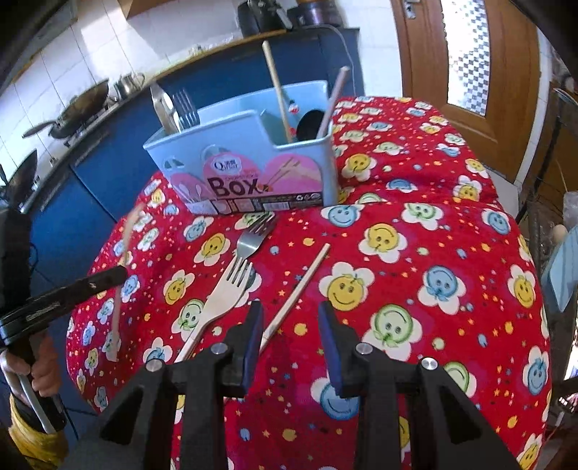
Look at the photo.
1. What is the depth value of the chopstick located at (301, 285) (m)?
Its depth is about 0.161 meters.
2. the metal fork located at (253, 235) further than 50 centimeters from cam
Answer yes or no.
no
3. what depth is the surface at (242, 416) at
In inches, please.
Roughly 4.6 inches.
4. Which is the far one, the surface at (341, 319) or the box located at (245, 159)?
The box located at (245, 159) is deeper.
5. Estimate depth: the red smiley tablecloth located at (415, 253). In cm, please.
Close to 15.3 centimeters.
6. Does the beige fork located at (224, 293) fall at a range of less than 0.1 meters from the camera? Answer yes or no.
no
